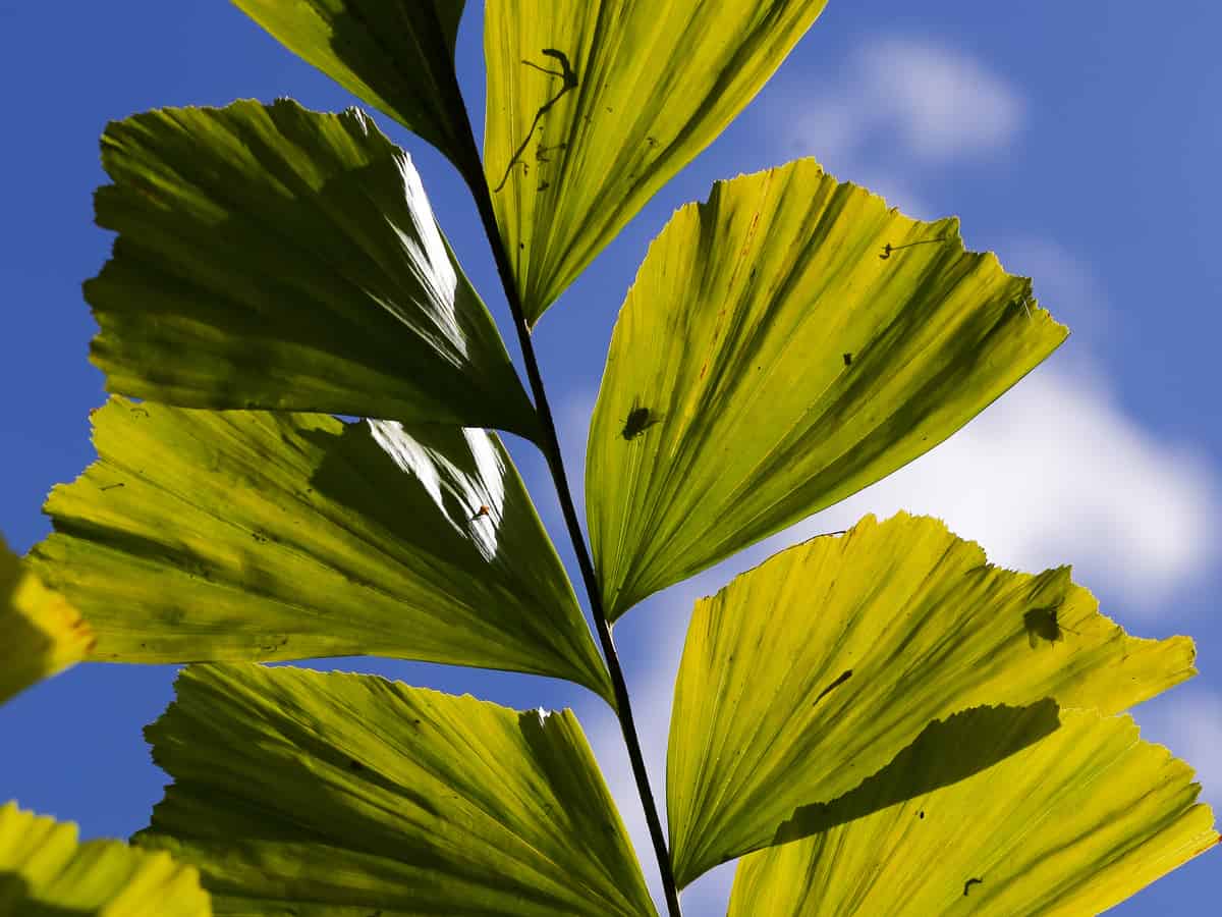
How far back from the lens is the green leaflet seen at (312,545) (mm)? About 454 mm
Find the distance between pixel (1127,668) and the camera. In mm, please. About 453 mm
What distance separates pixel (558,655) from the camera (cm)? About 48.4 cm
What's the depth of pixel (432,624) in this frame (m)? About 0.471 m
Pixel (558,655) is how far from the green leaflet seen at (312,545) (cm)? About 7.9 cm
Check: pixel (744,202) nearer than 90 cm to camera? Yep
